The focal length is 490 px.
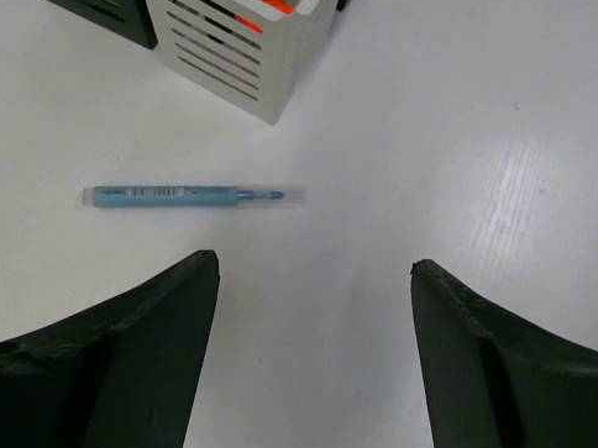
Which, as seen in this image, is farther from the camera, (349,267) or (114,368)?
(349,267)

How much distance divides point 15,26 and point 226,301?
0.656ft

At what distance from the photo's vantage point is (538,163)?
30.4 centimetres

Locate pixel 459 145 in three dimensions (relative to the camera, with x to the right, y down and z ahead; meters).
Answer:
(0.101, -0.050, 0.300)

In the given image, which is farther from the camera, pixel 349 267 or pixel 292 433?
pixel 349 267

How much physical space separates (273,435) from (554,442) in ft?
0.72

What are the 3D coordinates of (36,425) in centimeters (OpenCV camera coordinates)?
(-3.3, 2.6, 6.4)

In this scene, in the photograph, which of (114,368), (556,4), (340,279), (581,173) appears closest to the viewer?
(114,368)

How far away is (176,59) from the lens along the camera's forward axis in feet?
0.90

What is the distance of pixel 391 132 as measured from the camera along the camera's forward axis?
0.974ft

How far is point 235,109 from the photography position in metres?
0.29

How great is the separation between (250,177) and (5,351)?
209mm

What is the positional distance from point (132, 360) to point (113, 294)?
0.18m

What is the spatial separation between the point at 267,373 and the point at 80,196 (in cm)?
13.8

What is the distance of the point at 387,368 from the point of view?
0.27 m

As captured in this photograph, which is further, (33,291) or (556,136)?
(556,136)

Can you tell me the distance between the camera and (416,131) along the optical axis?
0.30 metres

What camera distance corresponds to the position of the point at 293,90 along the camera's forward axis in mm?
286

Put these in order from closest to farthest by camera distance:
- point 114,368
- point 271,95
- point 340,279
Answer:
1. point 114,368
2. point 271,95
3. point 340,279

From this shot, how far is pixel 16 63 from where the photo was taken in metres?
0.28

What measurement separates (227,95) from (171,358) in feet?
0.65

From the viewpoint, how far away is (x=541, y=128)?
310 mm

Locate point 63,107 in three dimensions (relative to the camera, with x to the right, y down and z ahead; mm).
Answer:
(-131, -65, 278)
